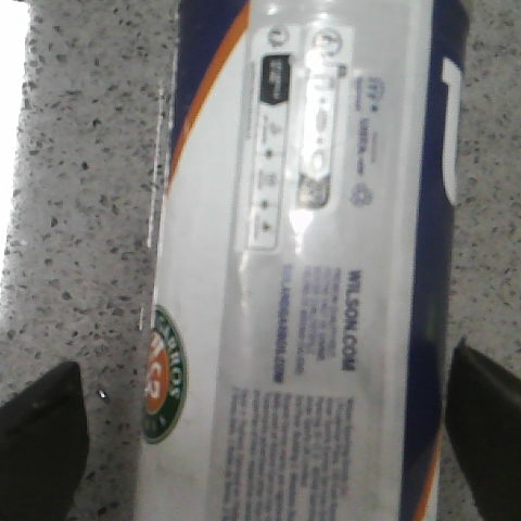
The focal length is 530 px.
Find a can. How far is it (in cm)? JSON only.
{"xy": [295, 366], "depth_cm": 8.5}
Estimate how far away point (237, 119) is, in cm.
8.8
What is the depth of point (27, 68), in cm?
14.4
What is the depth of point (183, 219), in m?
0.093
